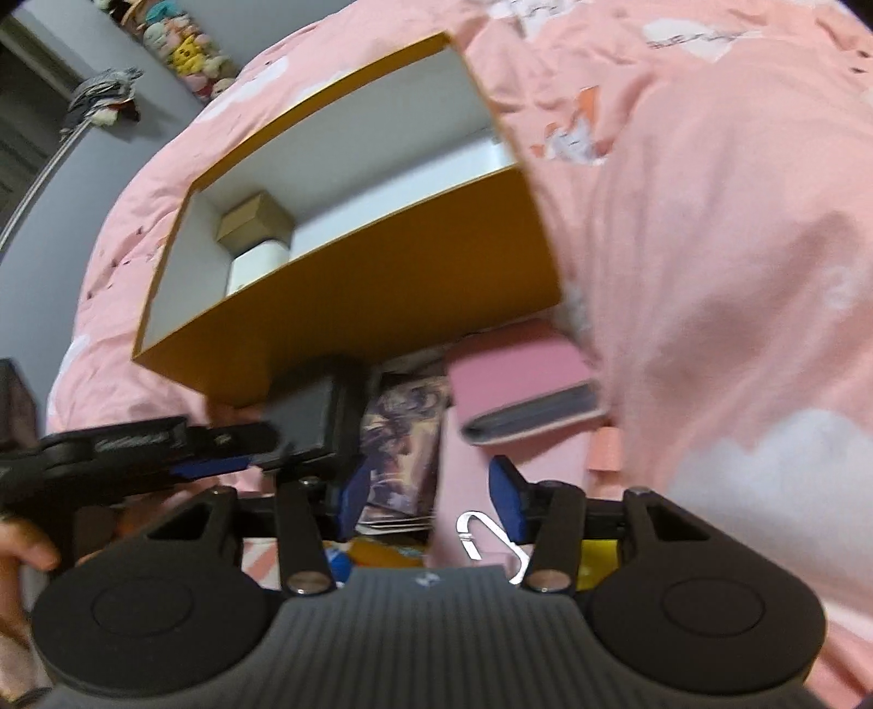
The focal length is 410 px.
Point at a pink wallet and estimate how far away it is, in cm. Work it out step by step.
Location: (519, 380)
Edges: (452, 396), (588, 367)
Size in pixels = √((588 - 452)² + (396 - 367)²) = 139 px
Actual size ≈ 7.4 cm
Depth = focal length × actual size / size in pixels = 410 × 7.4 / 139 = 21.8 cm
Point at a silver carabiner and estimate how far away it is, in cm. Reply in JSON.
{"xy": [468, 515], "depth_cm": 19.5}
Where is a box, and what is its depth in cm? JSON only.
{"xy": [419, 245], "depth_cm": 18.6}
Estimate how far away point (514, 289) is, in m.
0.228
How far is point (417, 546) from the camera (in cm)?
21.1
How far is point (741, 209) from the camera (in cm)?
11.9
